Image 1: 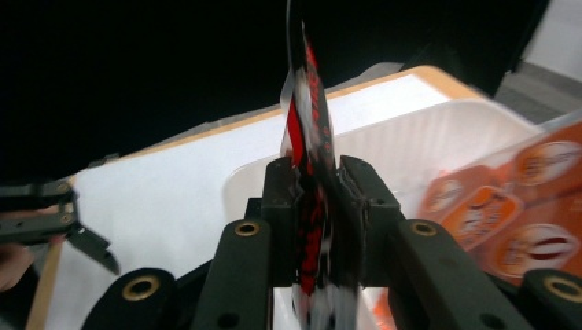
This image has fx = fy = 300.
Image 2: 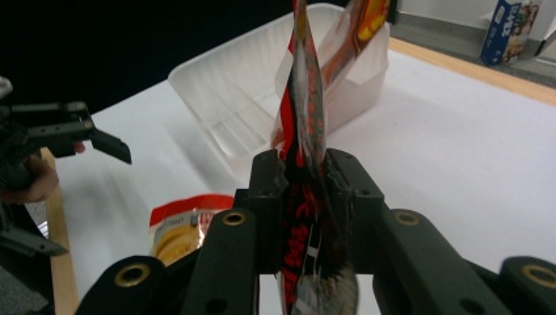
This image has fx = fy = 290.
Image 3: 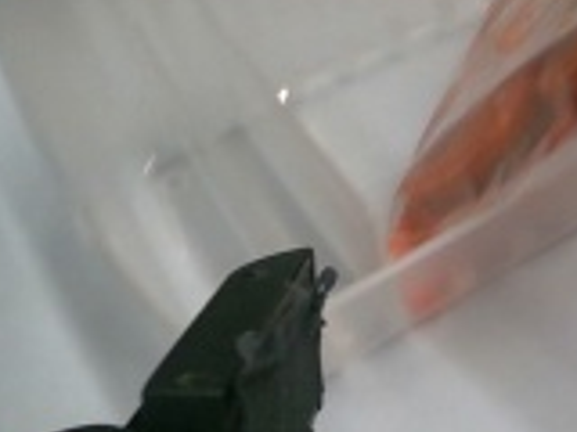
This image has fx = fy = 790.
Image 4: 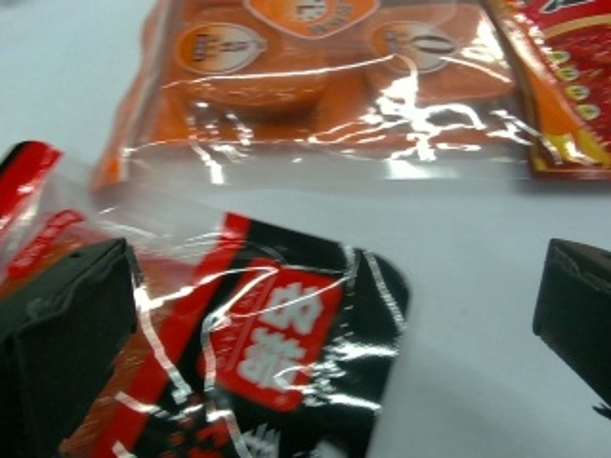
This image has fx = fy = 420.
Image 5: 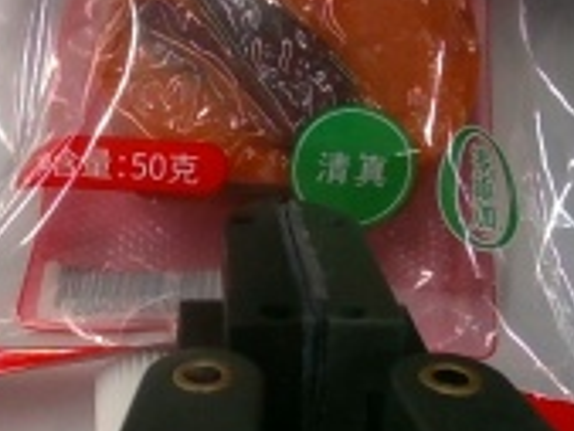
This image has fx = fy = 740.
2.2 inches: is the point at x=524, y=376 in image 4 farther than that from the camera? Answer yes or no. Yes.
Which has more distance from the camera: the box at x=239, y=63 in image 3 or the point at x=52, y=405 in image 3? box at x=239, y=63 in image 3
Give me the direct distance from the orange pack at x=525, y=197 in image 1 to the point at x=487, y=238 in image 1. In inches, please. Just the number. 1.3
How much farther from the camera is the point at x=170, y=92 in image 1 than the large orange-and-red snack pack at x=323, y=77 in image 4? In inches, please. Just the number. 36.6
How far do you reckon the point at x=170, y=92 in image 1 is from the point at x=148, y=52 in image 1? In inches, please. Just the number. 6.4
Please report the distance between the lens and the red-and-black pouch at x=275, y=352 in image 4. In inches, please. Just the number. 4.8
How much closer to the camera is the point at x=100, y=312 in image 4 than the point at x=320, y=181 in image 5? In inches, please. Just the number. 0.9
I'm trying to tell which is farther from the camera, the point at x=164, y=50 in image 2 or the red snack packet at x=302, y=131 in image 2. point at x=164, y=50 in image 2
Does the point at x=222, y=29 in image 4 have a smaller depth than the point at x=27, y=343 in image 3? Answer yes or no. Yes.
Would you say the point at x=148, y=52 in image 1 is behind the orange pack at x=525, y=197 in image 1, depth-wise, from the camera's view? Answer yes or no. Yes.
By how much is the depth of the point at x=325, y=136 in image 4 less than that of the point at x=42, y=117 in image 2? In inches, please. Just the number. 3.2
